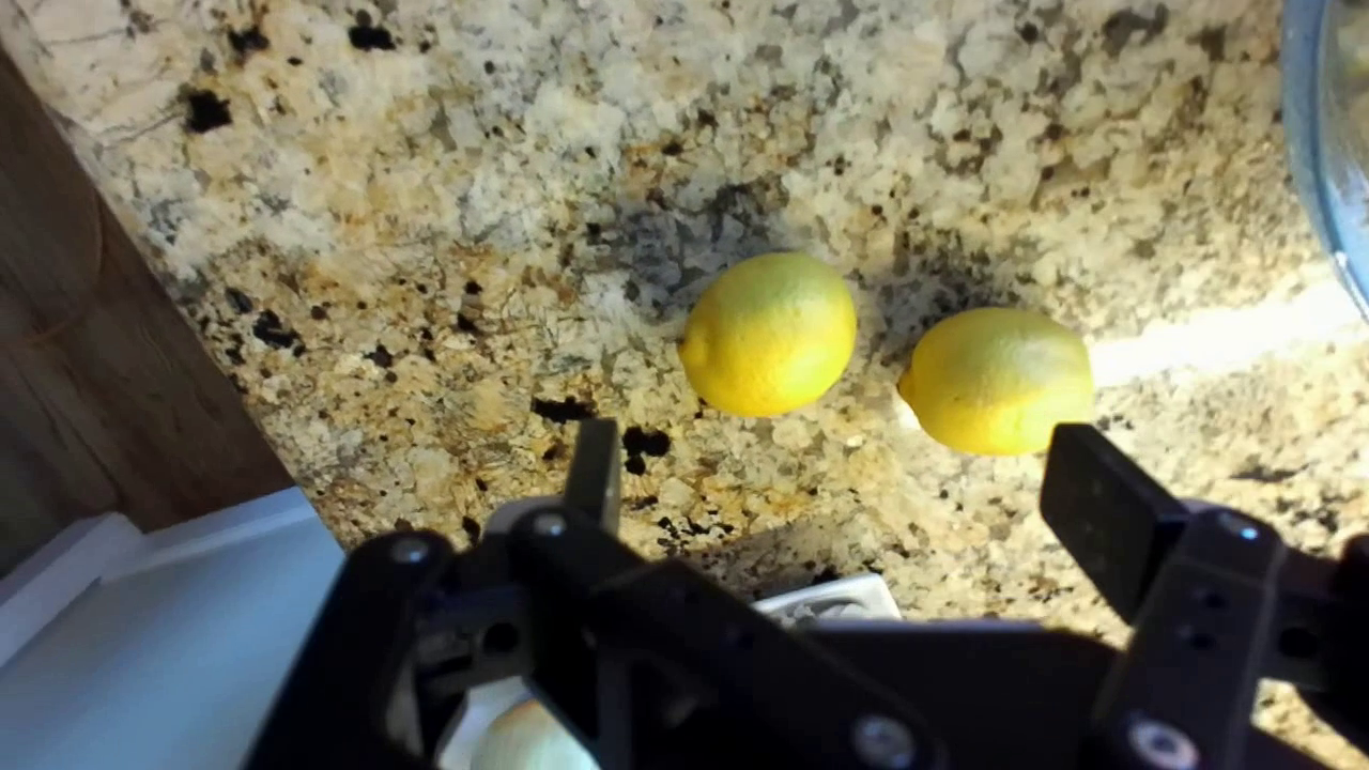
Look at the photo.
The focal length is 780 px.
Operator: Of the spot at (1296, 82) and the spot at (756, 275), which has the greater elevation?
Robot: spot at (1296, 82)
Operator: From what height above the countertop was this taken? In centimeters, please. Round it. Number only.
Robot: 32
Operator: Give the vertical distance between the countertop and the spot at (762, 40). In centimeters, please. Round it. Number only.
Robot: 0
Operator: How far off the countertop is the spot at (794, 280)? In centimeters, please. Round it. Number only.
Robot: 5
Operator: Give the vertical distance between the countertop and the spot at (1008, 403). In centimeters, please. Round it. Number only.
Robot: 6
